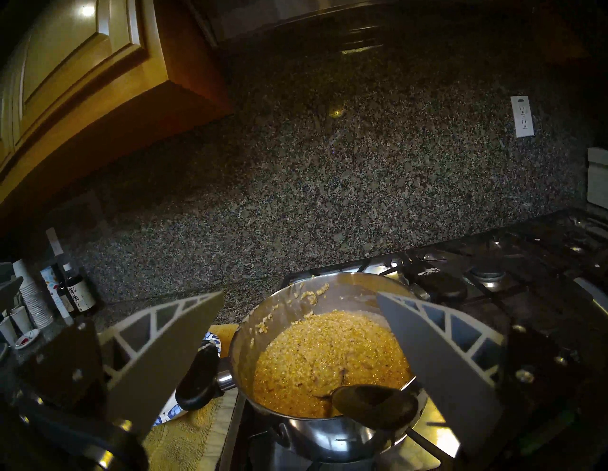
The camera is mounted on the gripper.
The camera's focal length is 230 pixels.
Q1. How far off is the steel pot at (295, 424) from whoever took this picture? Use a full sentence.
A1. In this image, the depth of the steel pot at (295, 424) is roughly 14.1 cm.

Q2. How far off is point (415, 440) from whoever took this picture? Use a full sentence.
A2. In this image, the depth of point (415, 440) is roughly 17.6 cm.

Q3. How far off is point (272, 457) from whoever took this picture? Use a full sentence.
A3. In this image, the depth of point (272, 457) is roughly 21.1 cm.

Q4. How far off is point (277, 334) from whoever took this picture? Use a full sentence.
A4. In this image, the depth of point (277, 334) is roughly 30.9 cm.

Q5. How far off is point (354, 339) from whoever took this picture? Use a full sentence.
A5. In this image, the depth of point (354, 339) is roughly 26.9 cm.

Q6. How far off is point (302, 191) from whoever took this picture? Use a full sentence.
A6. In this image, the depth of point (302, 191) is roughly 60.1 cm.

